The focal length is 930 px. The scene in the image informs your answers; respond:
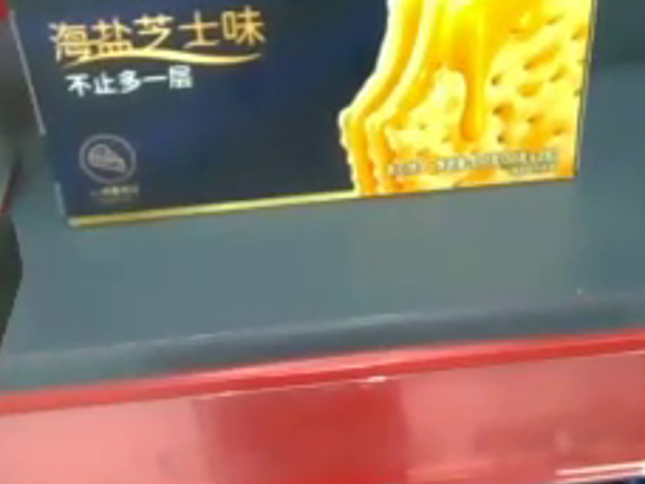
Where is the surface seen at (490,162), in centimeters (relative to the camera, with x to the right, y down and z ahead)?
(5.2, -2.4, 28.6)

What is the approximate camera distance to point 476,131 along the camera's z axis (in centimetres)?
27.9

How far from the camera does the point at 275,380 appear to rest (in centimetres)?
23.6

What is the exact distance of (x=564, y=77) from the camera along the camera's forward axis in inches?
10.70

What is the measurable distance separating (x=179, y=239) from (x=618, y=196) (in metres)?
0.134

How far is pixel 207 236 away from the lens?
279 millimetres

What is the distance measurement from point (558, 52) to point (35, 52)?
0.148 m

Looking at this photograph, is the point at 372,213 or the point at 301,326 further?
the point at 372,213

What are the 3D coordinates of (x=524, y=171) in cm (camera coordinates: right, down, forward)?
(6.3, -2.2, 28.9)

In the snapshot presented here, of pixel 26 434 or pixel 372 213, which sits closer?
pixel 26 434

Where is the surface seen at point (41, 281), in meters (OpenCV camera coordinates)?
(-0.082, 0.012, 0.267)

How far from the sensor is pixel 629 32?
0.375 m

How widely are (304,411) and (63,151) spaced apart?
0.358 feet

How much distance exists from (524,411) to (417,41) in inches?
4.19

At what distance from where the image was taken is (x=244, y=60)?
26.4cm

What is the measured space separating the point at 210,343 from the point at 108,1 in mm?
97

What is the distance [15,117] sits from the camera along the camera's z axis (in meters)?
0.328

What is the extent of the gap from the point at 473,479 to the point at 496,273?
57 millimetres

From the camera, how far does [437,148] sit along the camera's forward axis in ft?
0.927

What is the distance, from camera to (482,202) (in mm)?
285
